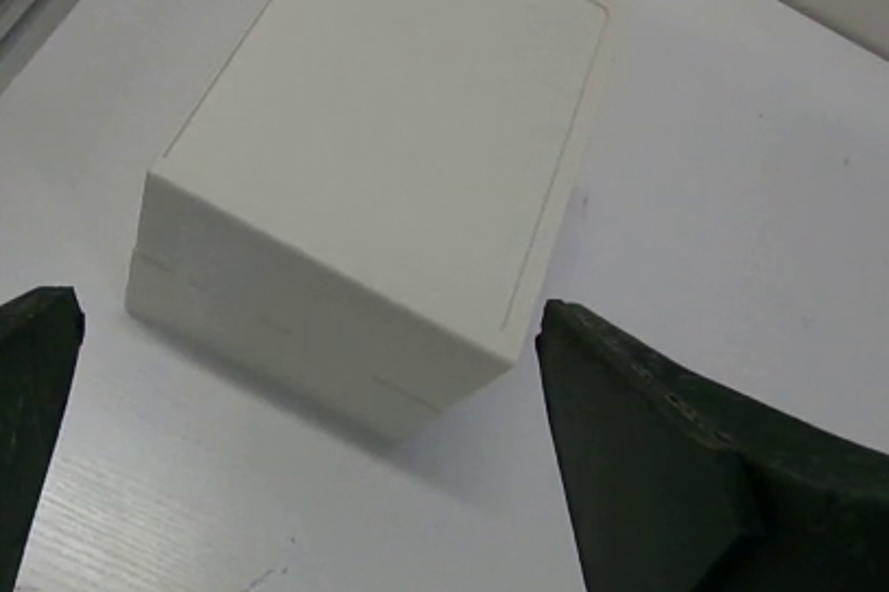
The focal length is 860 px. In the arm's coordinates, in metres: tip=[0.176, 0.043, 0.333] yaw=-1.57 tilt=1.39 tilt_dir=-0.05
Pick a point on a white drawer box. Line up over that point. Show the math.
White drawer box: pixel (354, 202)
Going straight down, the gripper lands at: (142, 552)
Error right in the image ~ 0.060 m
Error up in the image ~ 0.123 m
Image right, in the arm's axes = (cos(yaw), sin(yaw)) = (cos(-1.57), sin(-1.57)) = (0.001, -1.000)
Image up, in the arm's axes = (-sin(yaw), cos(yaw)) = (1.000, 0.001)
Move = error right * image right + error up * image up = 0.060 * (0.001, -1.000) + 0.123 * (1.000, 0.001) = (0.123, -0.060) m
Goal = tip + move = (0.176, 0.043) + (0.123, -0.060) = (0.299, -0.017) m
Distance to move = sqrt(0.123**2 + (-0.060)**2) = 0.137 m
Lined up to begin with (within 0.02 m)? 0.137 >= 0.02, so no
